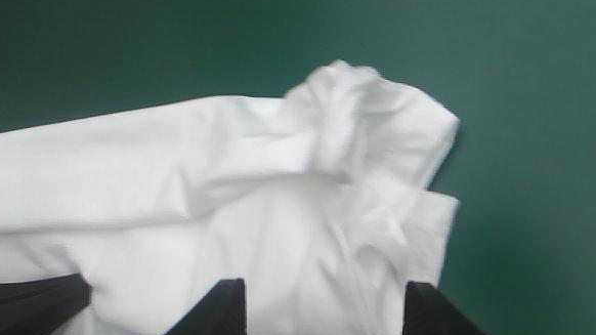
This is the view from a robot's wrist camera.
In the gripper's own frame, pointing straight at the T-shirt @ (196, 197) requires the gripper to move down.
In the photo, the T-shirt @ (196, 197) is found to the left of the gripper.
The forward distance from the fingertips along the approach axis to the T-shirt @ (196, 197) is 8.0 inches.
